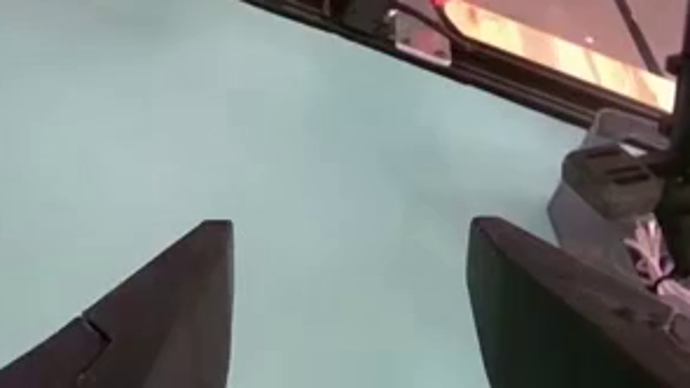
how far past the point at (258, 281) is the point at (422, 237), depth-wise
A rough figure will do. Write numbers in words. seventy-five millimetres
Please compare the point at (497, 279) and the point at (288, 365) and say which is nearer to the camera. the point at (497, 279)
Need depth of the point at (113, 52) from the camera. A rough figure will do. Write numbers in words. five hundred eleven millimetres
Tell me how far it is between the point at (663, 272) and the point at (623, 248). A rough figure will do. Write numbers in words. thirty-three millimetres
